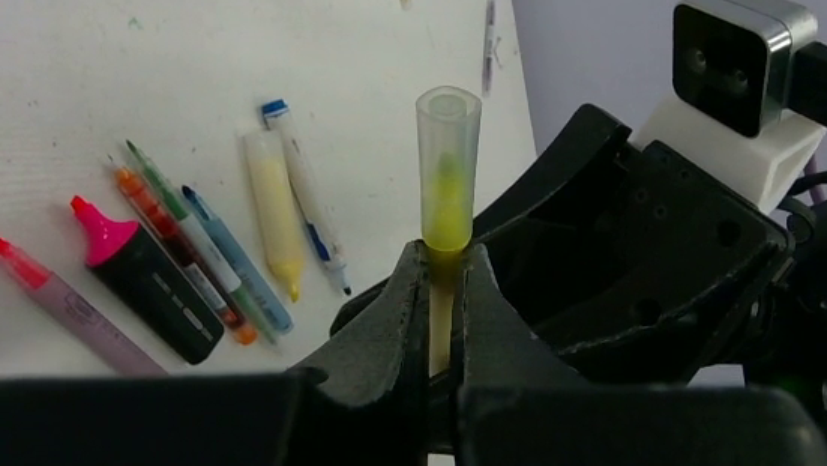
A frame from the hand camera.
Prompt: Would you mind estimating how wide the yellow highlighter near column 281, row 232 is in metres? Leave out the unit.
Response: 0.023

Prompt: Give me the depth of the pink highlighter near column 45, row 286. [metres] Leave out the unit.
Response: 0.229

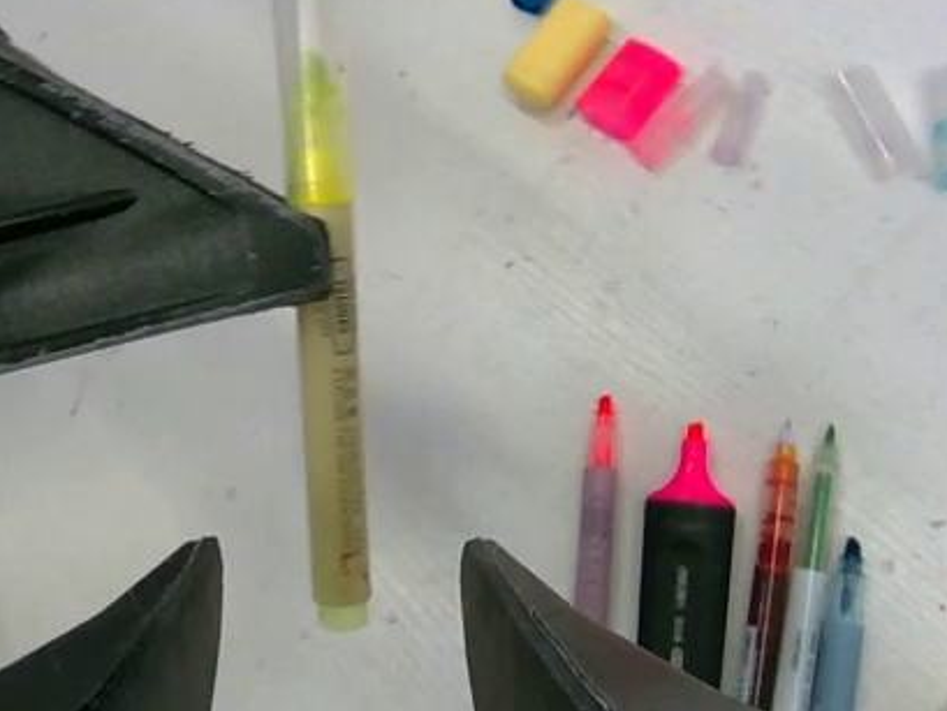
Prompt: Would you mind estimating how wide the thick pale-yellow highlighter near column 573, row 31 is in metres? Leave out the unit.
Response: 0.023

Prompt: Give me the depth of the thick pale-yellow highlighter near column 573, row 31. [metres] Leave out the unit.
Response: 0.336

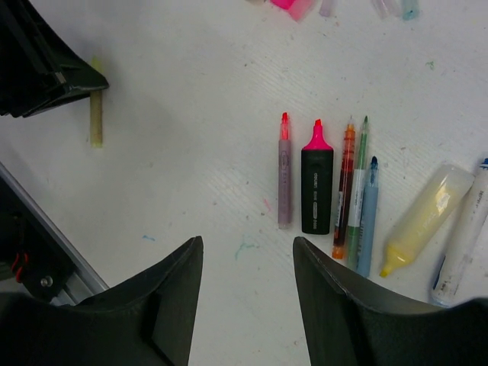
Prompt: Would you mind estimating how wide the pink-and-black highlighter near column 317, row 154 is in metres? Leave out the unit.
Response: 0.026

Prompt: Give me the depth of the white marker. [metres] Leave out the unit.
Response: 0.227

